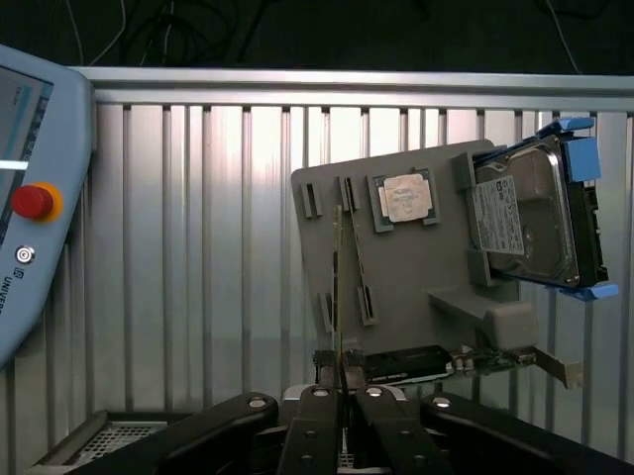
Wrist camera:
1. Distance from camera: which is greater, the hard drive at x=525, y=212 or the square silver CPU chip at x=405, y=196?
Probably the square silver CPU chip.
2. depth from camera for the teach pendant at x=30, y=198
The camera is 330 millimetres from the teach pendant at x=30, y=198.
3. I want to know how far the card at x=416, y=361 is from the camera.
Approximately 331 millimetres.
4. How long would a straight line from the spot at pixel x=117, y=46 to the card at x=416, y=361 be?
The distance is about 1350 millimetres.
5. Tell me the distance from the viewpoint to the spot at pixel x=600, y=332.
It's about 406 millimetres away.
